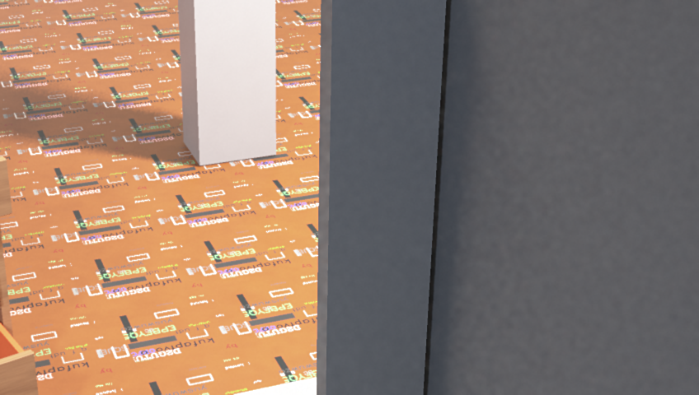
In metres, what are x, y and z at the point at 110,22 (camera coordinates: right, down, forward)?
(-0.684, -0.500, 3.616)

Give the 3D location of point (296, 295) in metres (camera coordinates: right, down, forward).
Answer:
(-0.096, 0.179, 2.296)

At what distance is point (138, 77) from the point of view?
3.238 m

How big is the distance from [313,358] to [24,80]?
144.6 cm

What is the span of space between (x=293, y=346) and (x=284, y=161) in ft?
2.429

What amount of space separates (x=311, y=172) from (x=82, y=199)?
494mm

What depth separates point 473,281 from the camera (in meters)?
0.253

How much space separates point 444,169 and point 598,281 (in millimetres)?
136

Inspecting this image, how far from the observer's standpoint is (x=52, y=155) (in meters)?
2.806

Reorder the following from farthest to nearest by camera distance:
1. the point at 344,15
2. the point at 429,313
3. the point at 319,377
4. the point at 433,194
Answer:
the point at 319,377, the point at 429,313, the point at 433,194, the point at 344,15

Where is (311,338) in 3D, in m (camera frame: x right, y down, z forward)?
(-0.066, 0.242, 2.171)

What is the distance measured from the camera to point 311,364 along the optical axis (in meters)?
2.102

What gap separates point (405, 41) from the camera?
281mm

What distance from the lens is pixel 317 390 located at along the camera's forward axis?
1.233ft

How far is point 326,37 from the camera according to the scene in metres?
0.306

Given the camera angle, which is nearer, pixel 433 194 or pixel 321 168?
pixel 433 194

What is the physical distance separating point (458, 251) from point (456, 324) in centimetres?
1.7

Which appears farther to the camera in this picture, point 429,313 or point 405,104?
point 429,313

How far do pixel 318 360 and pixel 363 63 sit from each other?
115 millimetres

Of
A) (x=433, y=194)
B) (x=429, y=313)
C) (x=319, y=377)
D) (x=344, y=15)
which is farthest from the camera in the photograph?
(x=319, y=377)

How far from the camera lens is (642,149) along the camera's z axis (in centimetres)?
13.8

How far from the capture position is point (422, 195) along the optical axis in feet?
0.981
